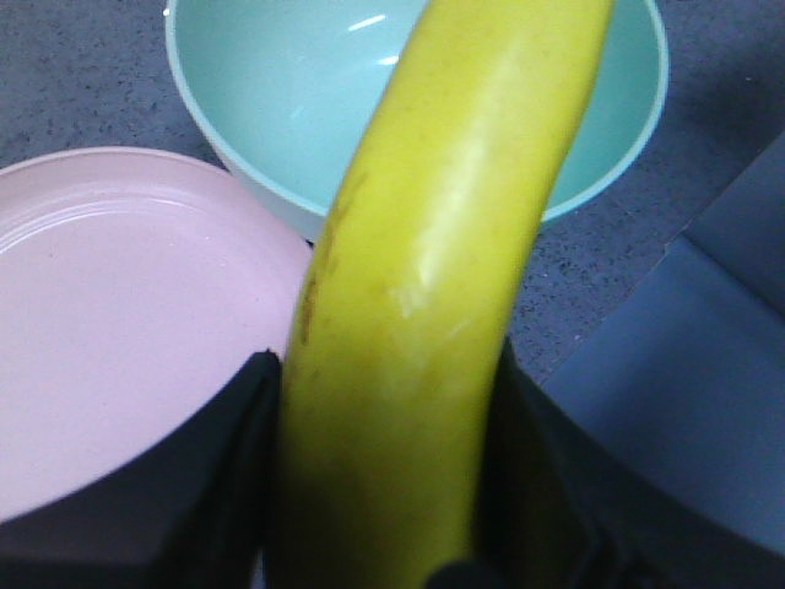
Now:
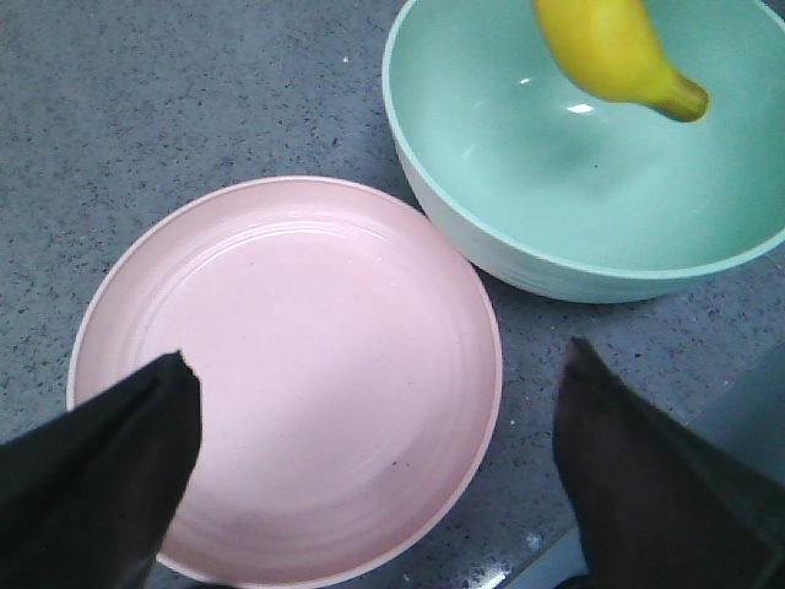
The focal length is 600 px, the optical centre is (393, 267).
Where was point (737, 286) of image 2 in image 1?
[588, 236]
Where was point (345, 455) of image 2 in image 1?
hidden
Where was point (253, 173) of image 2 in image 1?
[55, 148]
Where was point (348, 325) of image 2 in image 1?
[172, 315]
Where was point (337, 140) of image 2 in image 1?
[157, 104]
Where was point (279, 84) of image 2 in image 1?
[86, 43]
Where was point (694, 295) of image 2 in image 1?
[545, 249]
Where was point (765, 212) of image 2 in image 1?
[595, 158]
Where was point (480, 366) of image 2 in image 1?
hidden
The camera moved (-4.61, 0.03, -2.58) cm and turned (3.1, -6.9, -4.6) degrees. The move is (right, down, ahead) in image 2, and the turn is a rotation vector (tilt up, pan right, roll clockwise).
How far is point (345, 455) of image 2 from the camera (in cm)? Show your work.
Same point in image 1: hidden, so can't triangulate
Depth by eye ≈ 27.8 cm
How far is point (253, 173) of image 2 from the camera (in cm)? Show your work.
Same point in image 1: (55, 148)
Lens distortion: small
With the camera's turn undone = (55, 148) rotated by (-3.1, 6.9, 4.6) degrees = (156, 165)
Shift in x = 156 - 253 = -97 px
Pixels from centre = 156 - 393 = -237 px
Depth = (focal length · move right - pixels from centre · move ahead) / shift = (600 · (-4.61) - (-237) · (-2.58)) / (-97) = (-2766 - 611.46) / (-97) = -3377.46 / (-97) = 34.8 cm
